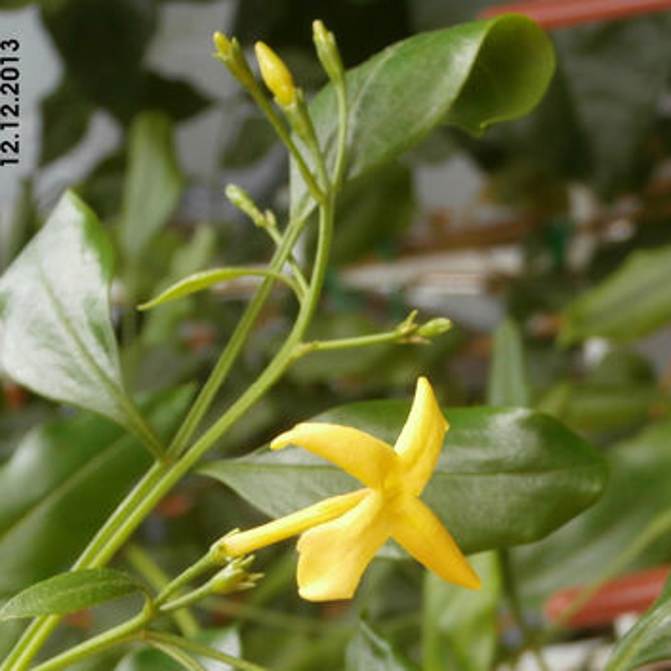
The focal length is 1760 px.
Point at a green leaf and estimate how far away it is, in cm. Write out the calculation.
Position in the image: (466, 481)
Opposite edges: (203, 469), (603, 477)
Size in pixels = sqrt((603 - 203)^2 + (477 - 469)^2) = 400 px
Physical size: about 4.1 cm
Distance from the camera = focal length * physical size / size in pixels = 1760 * 4.1 / 400 = 18.0 cm
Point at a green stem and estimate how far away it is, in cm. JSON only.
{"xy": [203, 401], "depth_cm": 18.5}
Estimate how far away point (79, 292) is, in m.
0.190
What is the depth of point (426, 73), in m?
0.183
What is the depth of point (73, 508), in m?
0.210
